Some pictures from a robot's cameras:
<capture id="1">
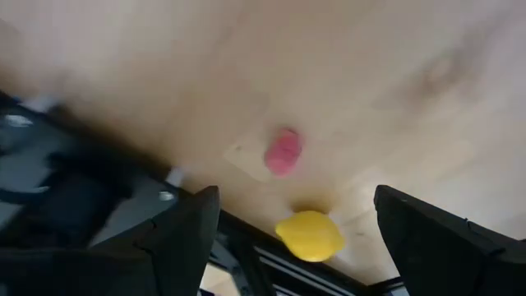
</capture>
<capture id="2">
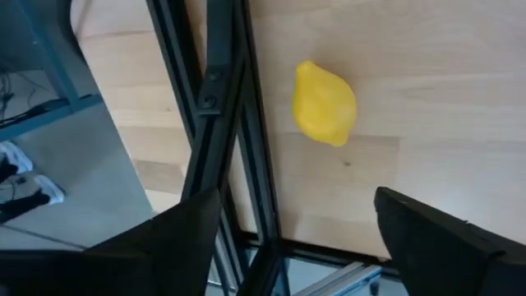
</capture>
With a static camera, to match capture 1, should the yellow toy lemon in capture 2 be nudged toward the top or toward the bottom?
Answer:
Toward the bottom
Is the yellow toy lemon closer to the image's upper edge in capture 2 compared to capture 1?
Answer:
Yes
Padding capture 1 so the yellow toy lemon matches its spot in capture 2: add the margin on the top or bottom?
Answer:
Bottom
